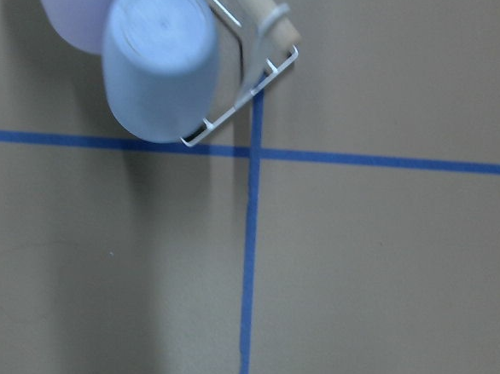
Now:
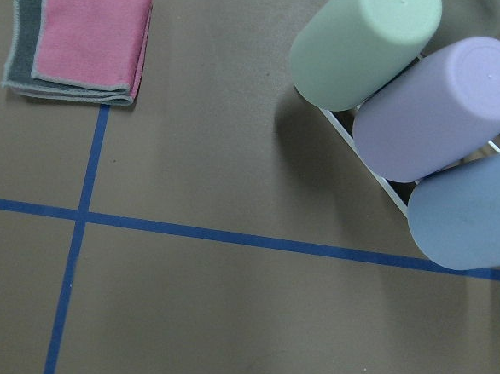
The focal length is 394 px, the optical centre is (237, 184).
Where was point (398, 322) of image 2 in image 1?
[143, 205]
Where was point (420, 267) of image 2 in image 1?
[164, 149]
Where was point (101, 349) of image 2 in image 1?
out of view
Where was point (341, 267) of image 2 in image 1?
[83, 155]
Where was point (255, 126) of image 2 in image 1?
out of view
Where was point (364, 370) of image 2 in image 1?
[111, 253]
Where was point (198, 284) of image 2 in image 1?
out of view
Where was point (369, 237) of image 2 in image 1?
[111, 123]
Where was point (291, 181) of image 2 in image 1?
[23, 68]
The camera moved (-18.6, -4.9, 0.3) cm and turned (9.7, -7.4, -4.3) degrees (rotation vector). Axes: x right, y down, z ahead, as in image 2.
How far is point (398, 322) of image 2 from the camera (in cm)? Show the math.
Match in image 1: (143, 205)
Lens distortion: small
Without the rotation = (143, 205) rotated by (-9.7, 7.4, 4.3) degrees = (190, 267)
Disparity in x = 190 - 398 = -208 px
Pixels from centre = 190 - 237 = -47 px
Depth = (focal length * move right - pixels from centre * move ahead) / disparity = (394 * (-18.6) - (-47) * 0.3) / (-208) = (-7328.4 - (-14.1)) / (-208) = -7314.3 / (-208) = 35.2 cm
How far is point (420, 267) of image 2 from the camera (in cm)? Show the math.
Match in image 1: (164, 149)
Lens distortion: small
Without the rotation = (164, 149) rotated by (-9.7, 7.4, 4.3) degrees = (216, 213)
Disparity in x = 216 - 420 = -204 px
Pixels from centre = 216 - 237 = -21 px
Depth = (focal length * move right - pixels from centre * move ahead) / disparity = (394 * (-18.6) - (-21) * 0.3) / (-204) = (-7328.4 - (-6.3)) / (-204) = -7322.1 / (-204) = 35.9 cm
